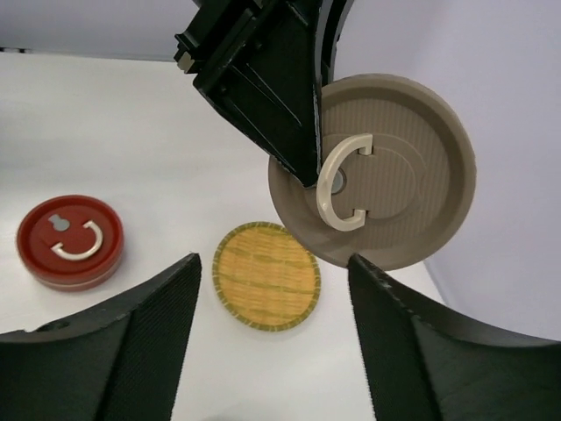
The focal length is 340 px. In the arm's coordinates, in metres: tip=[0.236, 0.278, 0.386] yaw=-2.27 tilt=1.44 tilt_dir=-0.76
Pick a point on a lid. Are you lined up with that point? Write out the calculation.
Lid: pixel (398, 199)
Going straight down, the gripper lands at: (165, 369)
Gap right in the picture ≈ 0.071 m
Gap up in the picture ≈ 0.045 m
Picture right, in the arm's axes = (cos(yaw), sin(yaw)) = (cos(-2.27), sin(-2.27)) = (-0.644, -0.765)
Picture up, in the arm's axes = (-sin(yaw), cos(yaw)) = (0.765, -0.644)
Move = gap right × picture right + gap up × picture up = 0.071 × (-0.644, -0.765) + 0.045 × (0.765, -0.644) = (-0.011, -0.083) m
New position = tip + move = (0.236, 0.278) + (-0.011, -0.083) = (0.225, 0.195) m
Length of the move = √((-0.011)² + (-0.083)²) = 0.084 m
Lined up (within 0.02 m)? 0.084 ≥ 0.02, so no
